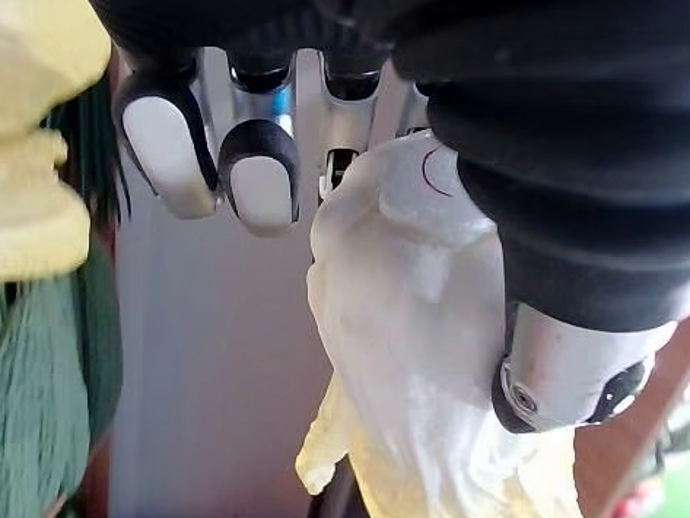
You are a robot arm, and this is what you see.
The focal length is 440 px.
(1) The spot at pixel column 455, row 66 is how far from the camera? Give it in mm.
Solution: In this image, the depth of the spot at pixel column 455, row 66 is roughly 58 millimetres.
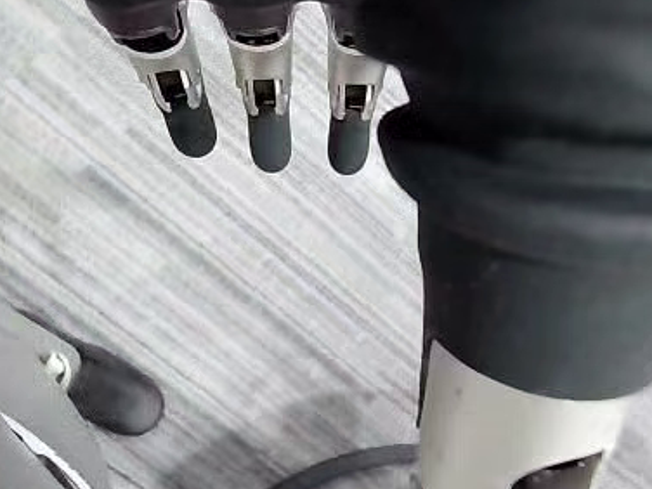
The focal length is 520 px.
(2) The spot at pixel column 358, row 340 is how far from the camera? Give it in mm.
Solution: In this image, the depth of the spot at pixel column 358, row 340 is roughly 622 millimetres.
